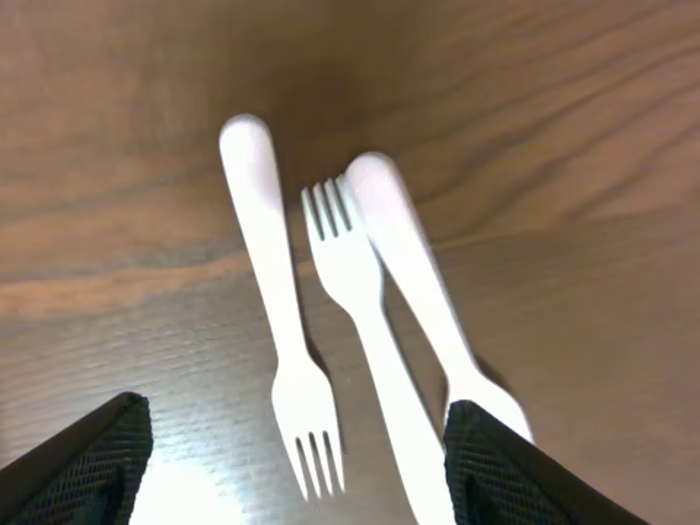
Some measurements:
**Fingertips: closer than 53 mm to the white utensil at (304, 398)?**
no

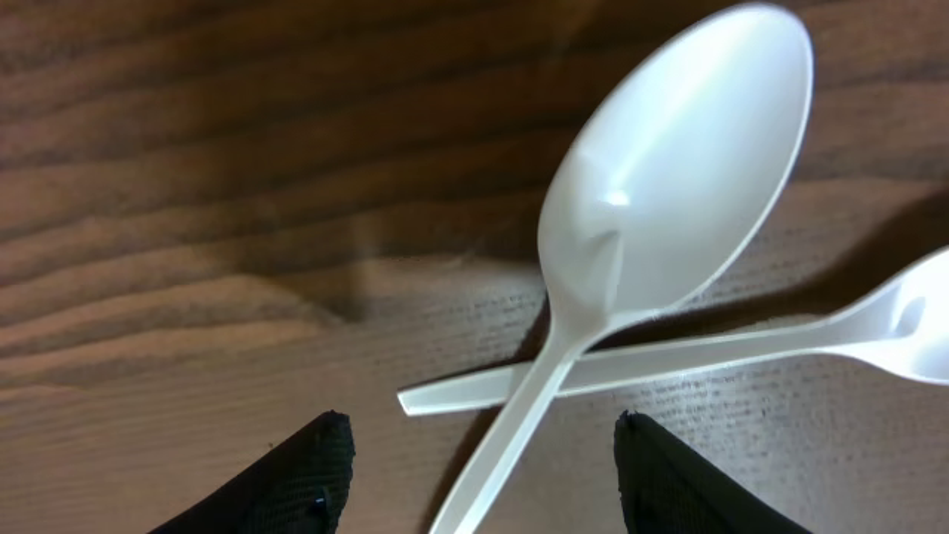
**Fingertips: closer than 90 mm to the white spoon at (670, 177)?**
yes

